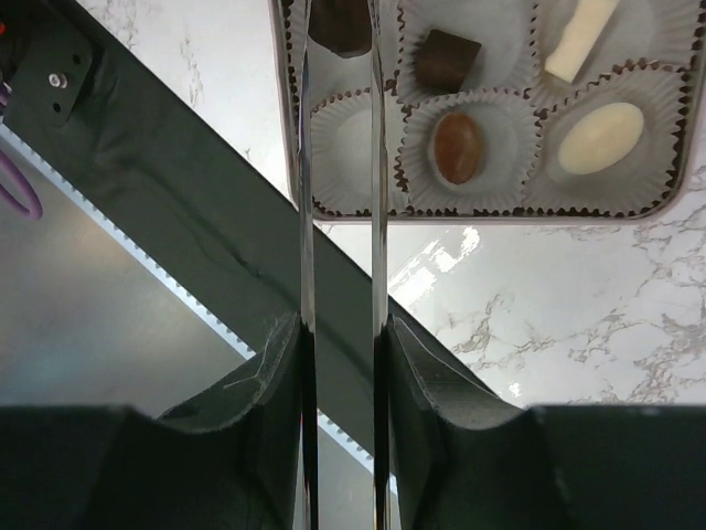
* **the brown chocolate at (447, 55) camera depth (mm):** 209
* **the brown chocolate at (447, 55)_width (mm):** 27
